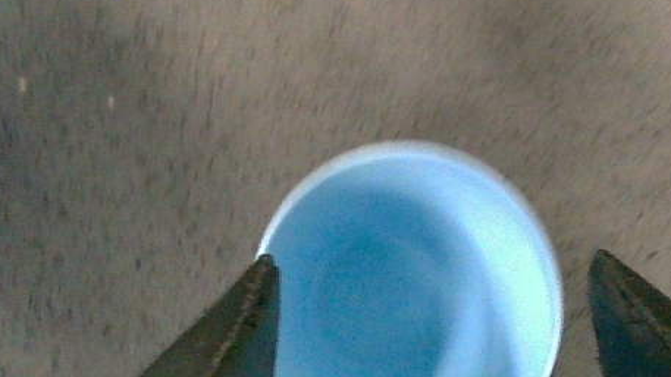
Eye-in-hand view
Prompt: What's the approach-axis offset to the cup at (422, 292) from the fingertips? A rough figure will do.
Response: 85 millimetres

